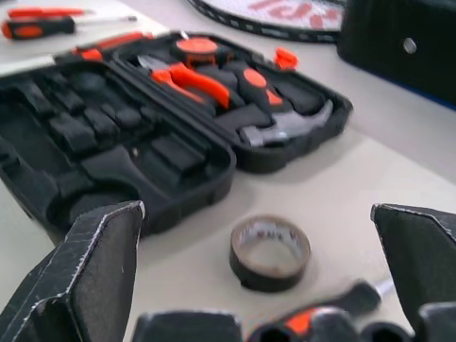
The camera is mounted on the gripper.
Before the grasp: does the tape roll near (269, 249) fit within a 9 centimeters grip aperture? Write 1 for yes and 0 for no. 1
